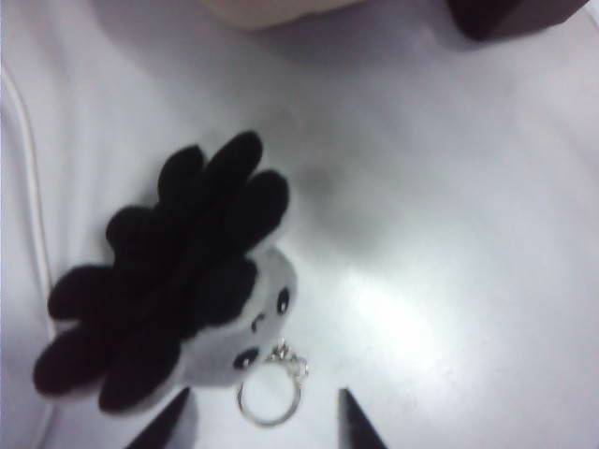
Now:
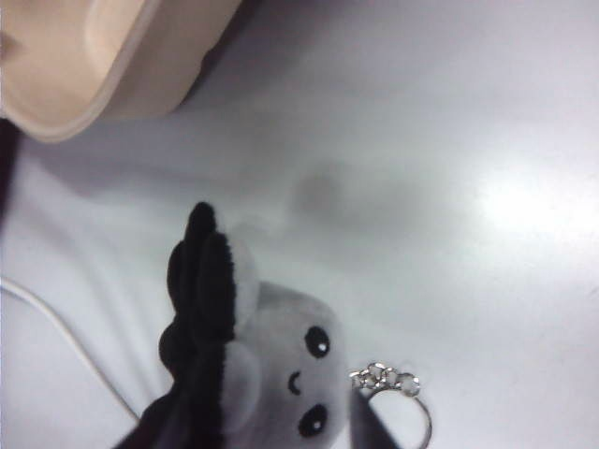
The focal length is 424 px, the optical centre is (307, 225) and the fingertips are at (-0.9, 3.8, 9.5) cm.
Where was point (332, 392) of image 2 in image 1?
[268, 344]
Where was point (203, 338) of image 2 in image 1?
[219, 249]
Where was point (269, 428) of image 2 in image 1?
[219, 346]
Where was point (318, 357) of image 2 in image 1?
[278, 313]
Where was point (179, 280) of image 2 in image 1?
[186, 181]
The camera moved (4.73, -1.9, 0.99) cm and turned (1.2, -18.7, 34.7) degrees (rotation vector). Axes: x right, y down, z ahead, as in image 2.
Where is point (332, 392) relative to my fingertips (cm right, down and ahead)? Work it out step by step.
In image 1: (268, 344)
Lens distortion: small
With the camera's turn undone = (268, 344) rotated by (-1.2, 18.7, -34.7) degrees = (483, 318)
Parallax in x = 483 - 332 = 151 px
Pixels from centre = 483 - 307 = 176 px
Depth = (focal length * move right - pixels from centre * move ahead) / parallax = (424 * 4.73 - 176 * 0.99) / 151 = (2005.52 - 174.24) / 151 = 1831.28 / 151 = 12.1 cm
Right of the camera = (x - centre x) * depth / focal length = (332 - 307) * 12.1 / 424 = 0.7 cm
Down from the camera = (y - centre y) * depth / focal length = (392 - 225) * 12.1 / 424 = 4.8 cm
Offset = (right, down, depth) - fingertips = (0.7, 4.8, 12.1) - (-0.9, 3.8, 9.5) = (1.6, 1.0, 2.6) cm
Between the fingers? no
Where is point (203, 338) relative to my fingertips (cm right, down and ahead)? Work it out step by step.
In image 1: (219, 249)
Lens distortion: small
With the camera's turn undone = (219, 249) rotated by (-1.2, 18.7, -34.7) degrees = (382, 262)
Parallax in x = 382 - 203 = 179 px
Pixels from centre = 382 - 307 = 75 px
Depth = (focal length * move right - pixels from centre * move ahead) / parallax = (424 * 4.73 - 75 * 0.99) / 179 = (2005.52 - 74.25) / 179 = 1931.27 / 179 = 10.8 cm
Right of the camera = (x - centre x) * depth / focal length = (203 - 307) * 10.8 / 424 = -2.6 cm
Down from the camera = (y - centre y) * depth / focal length = (338 - 225) * 10.8 / 424 = 2.9 cm
Offset = (right, down, depth) - fingertips = (-2.6, 2.9, 10.8) - (-0.9, 3.8, 9.5) = (-1.7, -0.9, 1.3) cm
Between the fingers? no
